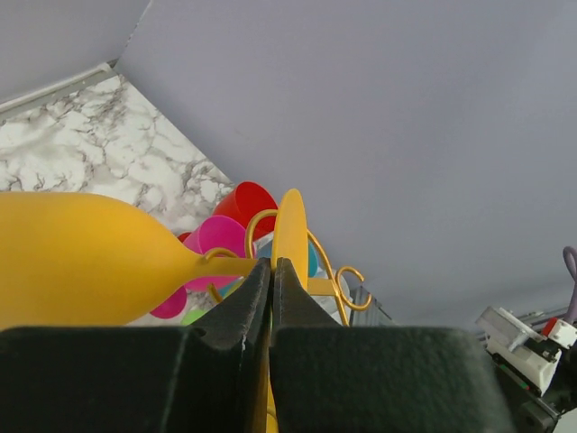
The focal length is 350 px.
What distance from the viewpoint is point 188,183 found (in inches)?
26.24

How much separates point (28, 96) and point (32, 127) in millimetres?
57

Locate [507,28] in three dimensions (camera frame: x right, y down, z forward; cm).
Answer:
(32.0, -28.6, 51.8)

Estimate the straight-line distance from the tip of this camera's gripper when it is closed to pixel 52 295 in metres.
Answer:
0.099

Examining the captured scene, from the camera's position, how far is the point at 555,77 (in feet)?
1.769

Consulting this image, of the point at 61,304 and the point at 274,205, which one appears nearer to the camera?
the point at 61,304

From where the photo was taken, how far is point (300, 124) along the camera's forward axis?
69.2cm

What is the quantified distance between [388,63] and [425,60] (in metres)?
0.060

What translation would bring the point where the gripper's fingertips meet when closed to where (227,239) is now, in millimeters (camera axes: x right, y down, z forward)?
(-76, 5, 312)

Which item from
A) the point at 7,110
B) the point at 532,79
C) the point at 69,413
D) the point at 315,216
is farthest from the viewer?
the point at 315,216

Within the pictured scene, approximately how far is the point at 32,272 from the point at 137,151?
509mm

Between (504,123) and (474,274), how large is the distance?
356 mm

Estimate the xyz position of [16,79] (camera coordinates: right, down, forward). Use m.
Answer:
(-0.381, -0.196, 0.485)

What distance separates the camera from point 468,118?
0.607 meters

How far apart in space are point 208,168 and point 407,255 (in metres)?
0.485

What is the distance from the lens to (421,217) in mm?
747

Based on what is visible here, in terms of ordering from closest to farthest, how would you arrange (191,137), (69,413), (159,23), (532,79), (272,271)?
(69,413) < (272,271) < (532,79) < (159,23) < (191,137)

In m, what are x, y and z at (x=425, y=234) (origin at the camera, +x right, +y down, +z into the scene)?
(0.291, 0.031, 0.769)

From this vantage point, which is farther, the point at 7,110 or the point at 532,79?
the point at 532,79

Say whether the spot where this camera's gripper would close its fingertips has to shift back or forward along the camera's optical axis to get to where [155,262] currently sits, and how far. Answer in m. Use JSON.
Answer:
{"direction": "forward", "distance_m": 0.020}

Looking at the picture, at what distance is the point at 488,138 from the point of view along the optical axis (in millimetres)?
619

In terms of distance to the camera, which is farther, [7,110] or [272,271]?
[7,110]

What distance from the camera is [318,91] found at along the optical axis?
64.6cm

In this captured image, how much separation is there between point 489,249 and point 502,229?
0.056 m

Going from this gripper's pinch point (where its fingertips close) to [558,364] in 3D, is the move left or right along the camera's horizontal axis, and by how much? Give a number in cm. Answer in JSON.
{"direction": "right", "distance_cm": 27.4}

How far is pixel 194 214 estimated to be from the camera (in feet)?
2.096

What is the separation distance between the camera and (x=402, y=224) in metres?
0.768
